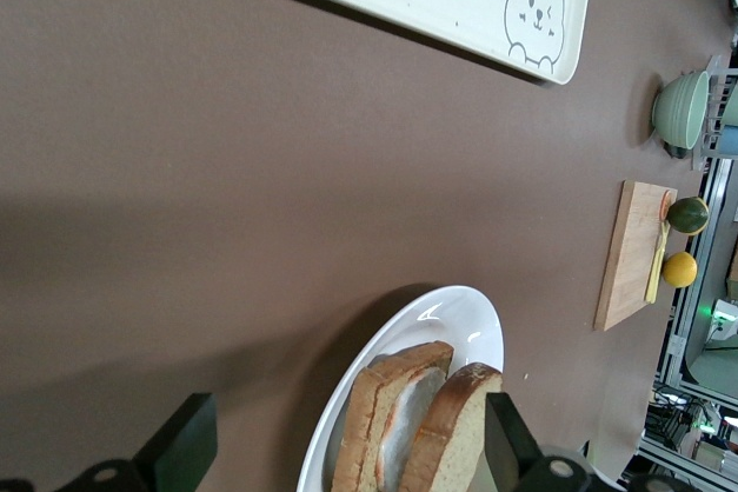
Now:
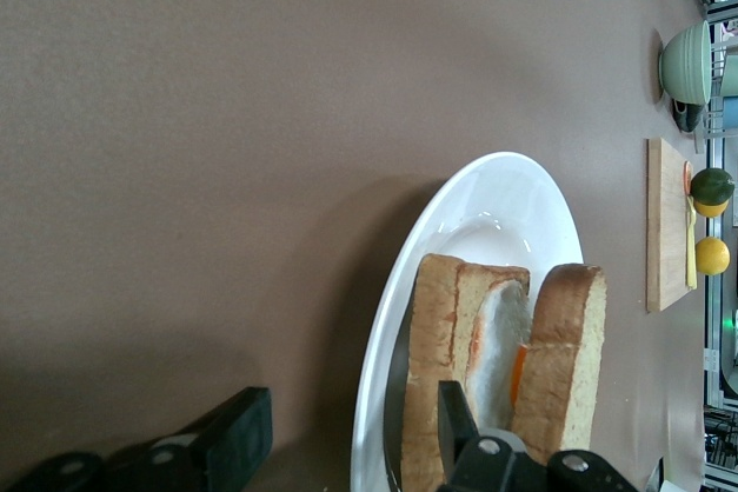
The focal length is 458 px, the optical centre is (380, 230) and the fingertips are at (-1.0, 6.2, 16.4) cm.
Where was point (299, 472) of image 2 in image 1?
[268, 488]
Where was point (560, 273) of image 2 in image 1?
[452, 385]
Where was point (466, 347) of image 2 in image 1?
[382, 425]
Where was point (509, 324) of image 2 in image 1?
[419, 403]
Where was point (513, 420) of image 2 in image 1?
[403, 475]
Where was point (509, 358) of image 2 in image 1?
[414, 427]
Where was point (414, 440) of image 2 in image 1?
[340, 479]
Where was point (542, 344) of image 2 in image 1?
[429, 432]
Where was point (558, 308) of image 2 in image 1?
[441, 414]
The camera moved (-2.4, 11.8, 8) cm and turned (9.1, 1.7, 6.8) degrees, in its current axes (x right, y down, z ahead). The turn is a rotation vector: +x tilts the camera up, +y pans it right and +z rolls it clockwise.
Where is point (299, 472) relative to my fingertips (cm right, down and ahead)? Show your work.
Match in image 1: (268, 488)
Lens distortion: small
With the camera's turn undone = (268, 488) rotated by (-9.1, -1.7, -6.8) degrees = (280, 611)
Shift in y = 611 - 472 = 139 px
Pixels from centre = 611 - 230 = 381 px
Depth = (focal length * move down - pixels from centre * move ahead) / shift = (458 * 11.8 - 381 * 8) / 139 = (5404.4 - 3048) / 139 = 2356.4 / 139 = 17.0 cm
Right of the camera = (x - centre x) * depth / focal length = (299 - 380) * 17.0 / 458 = -3.0 cm
Down from the camera = (y - centre y) * depth / focal length = (472 - 230) * 17.0 / 458 = 9.0 cm
Offset = (right, down, depth) - fingertips = (-3.0, 9.0, 17.0) - (-1.0, 6.2, 16.4) = (-2.0, 2.8, 0.6) cm
Would closing now pinch that exact spot? no
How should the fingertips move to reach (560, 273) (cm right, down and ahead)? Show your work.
Match in image 1: (452, 385)
Lens distortion: small
With the camera's turn undone = (452, 385) rotated by (-9.1, -1.7, -6.8) degrees = (466, 460)
Shift in y = 460 - 273 = 187 px
Pixels from centre = 460 - 230 = 230 px
Depth = (focal length * move down - pixels from centre * move ahead) / shift = (458 * 11.8 - 230 * 8) / 187 = (5404.4 - 1840) / 187 = 3564.4 / 187 = 19.1 cm
Right of the camera = (x - centre x) * depth / focal length = (560 - 380) * 19.1 / 458 = 7.5 cm
Down from the camera = (y - centre y) * depth / focal length = (273 - 230) * 19.1 / 458 = 1.8 cm
Offset = (right, down, depth) - fingertips = (7.5, 1.8, 19.1) - (-1.0, 6.2, 16.4) = (8.5, -4.4, 2.7) cm
Would closing now pinch that exact spot? no
